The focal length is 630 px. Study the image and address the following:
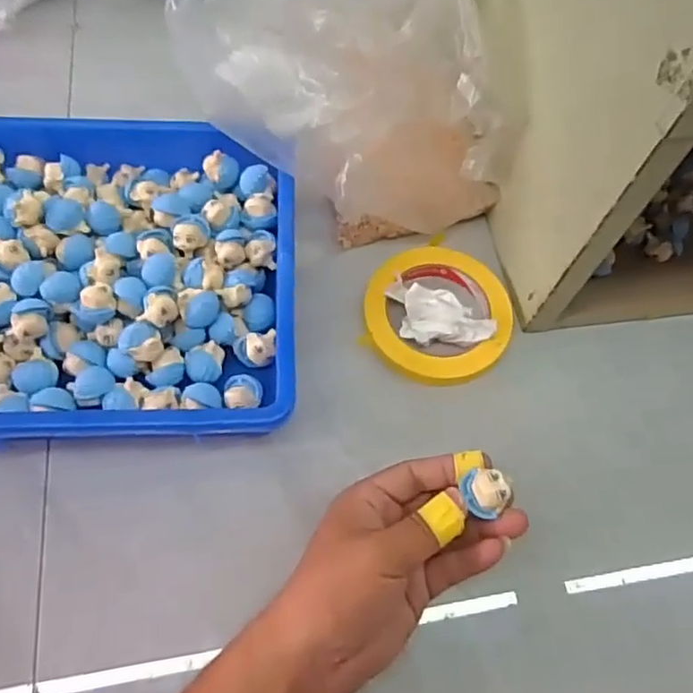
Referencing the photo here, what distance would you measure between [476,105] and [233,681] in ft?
1.227

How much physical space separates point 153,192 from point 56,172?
7.4cm

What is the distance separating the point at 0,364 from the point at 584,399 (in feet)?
1.336

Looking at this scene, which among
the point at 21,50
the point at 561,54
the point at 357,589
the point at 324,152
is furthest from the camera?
the point at 21,50

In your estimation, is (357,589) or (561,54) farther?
(561,54)

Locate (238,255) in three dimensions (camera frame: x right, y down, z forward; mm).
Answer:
(-79, -67, 455)

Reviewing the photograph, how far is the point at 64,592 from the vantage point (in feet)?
1.282

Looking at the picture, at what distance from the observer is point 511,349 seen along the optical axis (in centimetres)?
46.7

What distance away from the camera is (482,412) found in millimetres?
450

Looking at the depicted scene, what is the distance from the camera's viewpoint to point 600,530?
0.421m

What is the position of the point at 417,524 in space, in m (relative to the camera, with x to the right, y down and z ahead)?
(0.039, 0.096, 0.352)

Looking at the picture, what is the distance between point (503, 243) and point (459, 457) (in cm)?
20.2

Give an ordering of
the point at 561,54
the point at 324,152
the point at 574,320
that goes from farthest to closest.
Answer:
1. the point at 574,320
2. the point at 324,152
3. the point at 561,54

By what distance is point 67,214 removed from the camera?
447 millimetres

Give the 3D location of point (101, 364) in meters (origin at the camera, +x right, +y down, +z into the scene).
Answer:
(-0.165, 0.011, 0.426)

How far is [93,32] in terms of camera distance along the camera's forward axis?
587 millimetres

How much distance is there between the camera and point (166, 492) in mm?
412

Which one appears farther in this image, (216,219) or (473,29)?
(216,219)

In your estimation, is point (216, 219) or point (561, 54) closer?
point (561, 54)

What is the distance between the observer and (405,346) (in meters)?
0.458

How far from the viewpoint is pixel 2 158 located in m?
0.463

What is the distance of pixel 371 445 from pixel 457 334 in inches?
4.02
